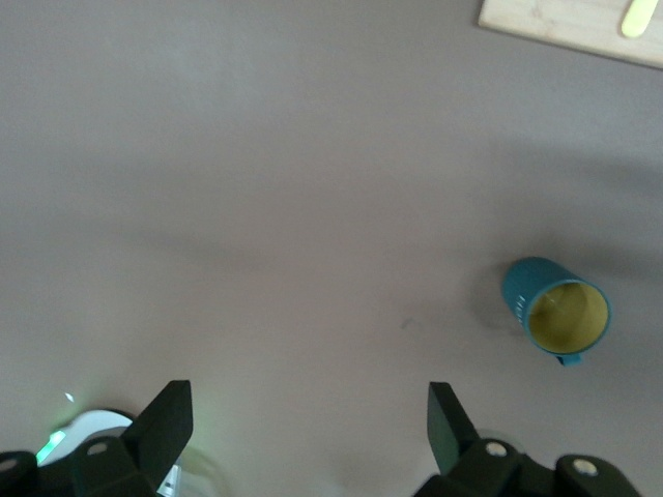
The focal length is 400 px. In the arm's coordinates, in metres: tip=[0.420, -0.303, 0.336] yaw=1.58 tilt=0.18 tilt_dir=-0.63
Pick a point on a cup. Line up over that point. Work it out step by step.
Cup: at (563, 311)
Spot straight below the gripper: (355, 239)
Offset right in the picture ≈ 0.238 m
Offset up in the picture ≈ -0.076 m
Picture right, in the arm's axes = (cos(yaw), sin(yaw)) = (cos(1.58), sin(1.58)) = (-0.009, 1.000)
Picture up, in the arm's axes = (-sin(yaw), cos(yaw)) = (-1.000, -0.009)
Move = offset right × picture right + offset up × picture up = 0.238 × (-0.009, 1.000) + (-0.076) × (-1.000, -0.009) = (0.074, 0.239) m
Goal = tip + move = (0.420, -0.303) + (0.074, 0.239) = (0.494, -0.064) m
Distance to move = √(0.074² + 0.239²) = 0.250 m
Already lined up (within 0.02 m)? 0.250 ≥ 0.02, so no
